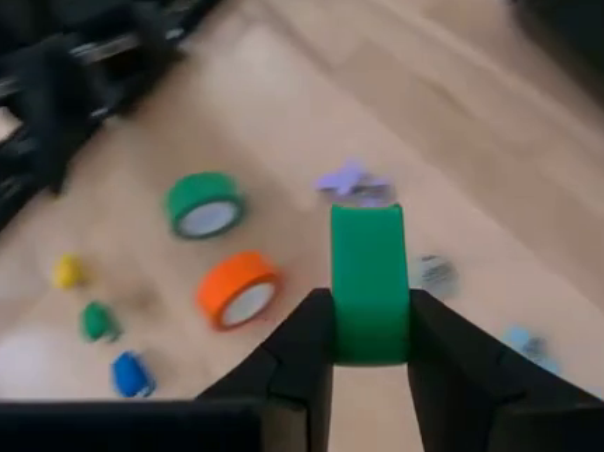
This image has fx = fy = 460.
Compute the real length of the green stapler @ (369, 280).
Around 36 millimetres long.

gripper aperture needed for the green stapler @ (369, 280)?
I'd say 17 millimetres.

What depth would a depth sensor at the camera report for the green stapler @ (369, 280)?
It's roughly 99 millimetres from the lens.

